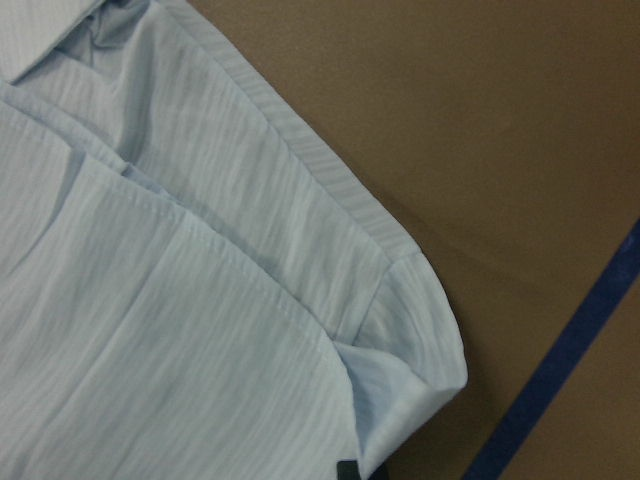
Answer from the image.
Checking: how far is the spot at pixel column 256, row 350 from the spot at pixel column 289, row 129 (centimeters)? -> 8.8 centimeters
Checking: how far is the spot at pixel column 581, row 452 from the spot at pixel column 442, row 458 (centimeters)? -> 4.7 centimeters
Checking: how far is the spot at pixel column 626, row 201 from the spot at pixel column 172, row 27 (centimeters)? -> 18.5 centimeters
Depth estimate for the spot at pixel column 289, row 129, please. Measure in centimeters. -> 18.0 centimeters
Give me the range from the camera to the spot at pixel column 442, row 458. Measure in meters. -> 0.167 meters
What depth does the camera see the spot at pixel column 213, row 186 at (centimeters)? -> 18.8 centimeters
